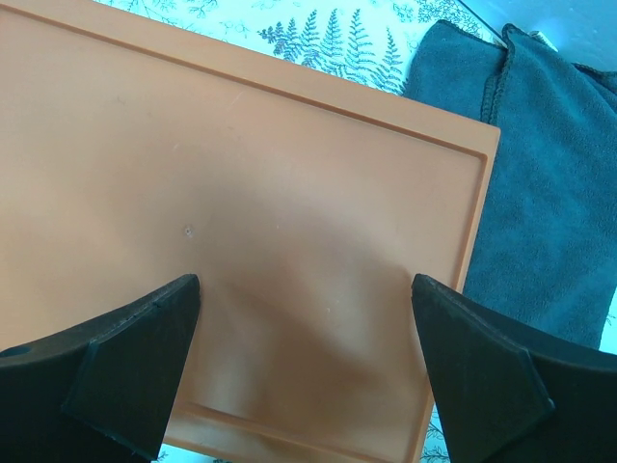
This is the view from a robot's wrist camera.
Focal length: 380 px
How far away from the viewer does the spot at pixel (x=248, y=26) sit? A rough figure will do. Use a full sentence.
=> Looking through the camera, the spot at pixel (x=248, y=26) is about 31 cm away.
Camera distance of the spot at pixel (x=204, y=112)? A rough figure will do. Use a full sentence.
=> The camera is separated from the spot at pixel (x=204, y=112) by 15 cm.
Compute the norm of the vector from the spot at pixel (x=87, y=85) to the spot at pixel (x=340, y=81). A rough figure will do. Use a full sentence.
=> A string stretched from the spot at pixel (x=87, y=85) to the spot at pixel (x=340, y=81) would measure 10 cm.
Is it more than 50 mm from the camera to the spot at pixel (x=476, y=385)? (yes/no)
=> Yes.
